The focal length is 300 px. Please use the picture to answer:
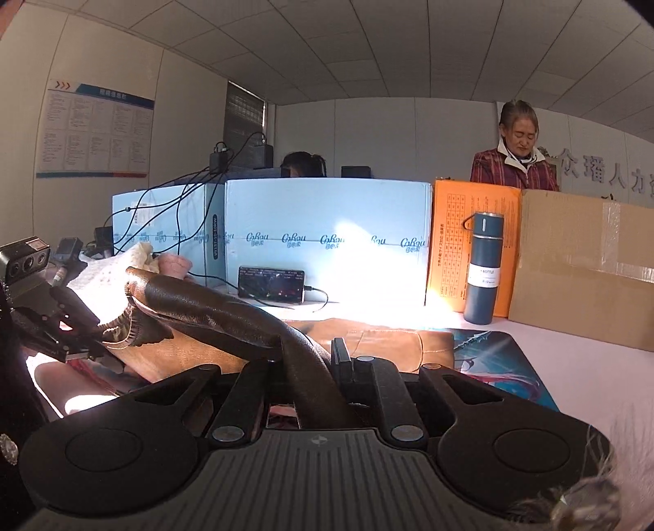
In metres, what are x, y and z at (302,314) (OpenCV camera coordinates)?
(-0.027, 0.084, 0.597)

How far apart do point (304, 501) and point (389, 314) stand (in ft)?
1.946

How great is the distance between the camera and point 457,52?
2.193m

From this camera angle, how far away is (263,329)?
0.346 ft

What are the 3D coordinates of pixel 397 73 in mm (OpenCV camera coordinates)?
(961, -2315, 2934)

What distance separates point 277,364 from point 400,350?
1.033 feet

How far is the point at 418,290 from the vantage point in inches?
25.39

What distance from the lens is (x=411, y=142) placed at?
3729 mm

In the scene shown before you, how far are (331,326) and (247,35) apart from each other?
9.662 ft

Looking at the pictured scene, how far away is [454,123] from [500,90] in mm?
866

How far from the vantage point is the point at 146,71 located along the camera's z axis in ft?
6.739

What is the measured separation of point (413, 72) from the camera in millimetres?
2848

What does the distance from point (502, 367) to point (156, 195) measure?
2.970ft

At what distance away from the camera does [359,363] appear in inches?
4.06

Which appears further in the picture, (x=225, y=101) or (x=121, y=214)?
(x=225, y=101)

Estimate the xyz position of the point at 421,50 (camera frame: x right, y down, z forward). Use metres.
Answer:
(1.041, -2.189, 2.295)

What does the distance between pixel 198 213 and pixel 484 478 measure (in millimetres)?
776

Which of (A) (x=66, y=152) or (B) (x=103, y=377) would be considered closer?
(B) (x=103, y=377)

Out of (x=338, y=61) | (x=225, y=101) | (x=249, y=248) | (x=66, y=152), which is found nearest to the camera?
(x=249, y=248)

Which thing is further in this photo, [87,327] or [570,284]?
[570,284]

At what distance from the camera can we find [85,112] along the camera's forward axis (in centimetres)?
160.9

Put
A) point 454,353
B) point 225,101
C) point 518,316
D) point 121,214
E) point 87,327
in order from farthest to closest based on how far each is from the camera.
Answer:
point 225,101
point 121,214
point 518,316
point 454,353
point 87,327

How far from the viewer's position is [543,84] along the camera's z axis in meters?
2.241
